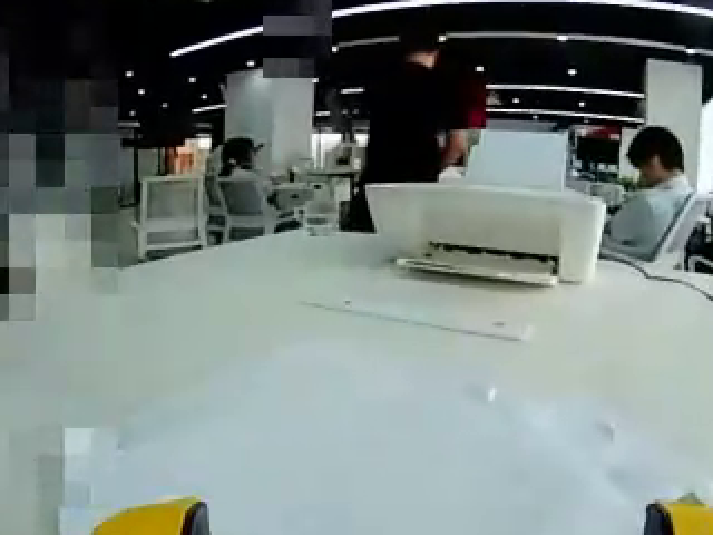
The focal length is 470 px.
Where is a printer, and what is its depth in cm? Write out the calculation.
Location: (455, 228)
Opposite edges: (374, 222), (599, 241)
Size in the image = √((599 - 374)² + (241 - 222)²) = 226 px
True size ≈ 39.8 cm
Depth = focal length · true size / size in the image = 470 · 39.8 / 226 = 82.8 cm
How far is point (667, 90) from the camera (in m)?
4.57
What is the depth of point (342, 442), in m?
0.30
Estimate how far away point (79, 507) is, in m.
0.19
